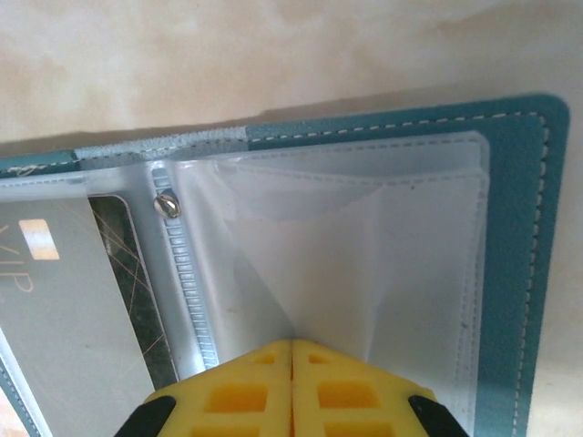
Q1. From where this photo was taken, how far away is the spot at pixel (271, 278)? Answer in a sentence.
A1. The image puts the spot at pixel (271, 278) at a depth of 3.4 inches.

Q2. What distance separates the spot at pixel (262, 354) from the camera? Answer in a sentence.
A2. The distance from the camera to the spot at pixel (262, 354) is 3.2 inches.

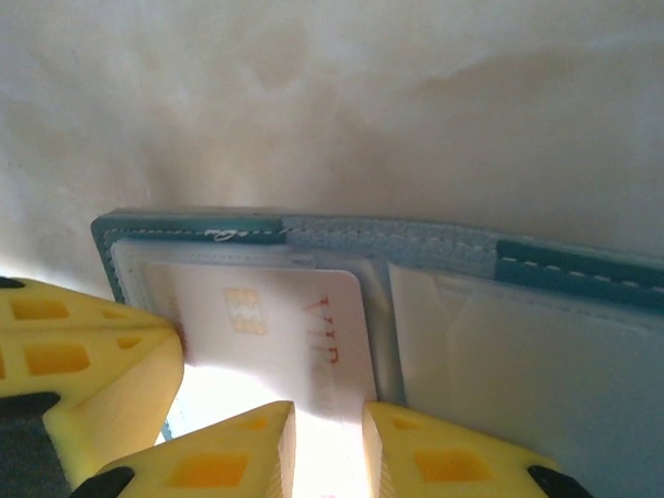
Q3. From where this photo was taken, how far away is the spot at pixel (33, 486)? Answer in a sentence.
A3. The image puts the spot at pixel (33, 486) at a depth of 2.6 inches.

Q4. What distance separates the spot at pixel (197, 157) from the camera? Answer in a sentence.
A4. The distance from the camera to the spot at pixel (197, 157) is 3.7 inches.

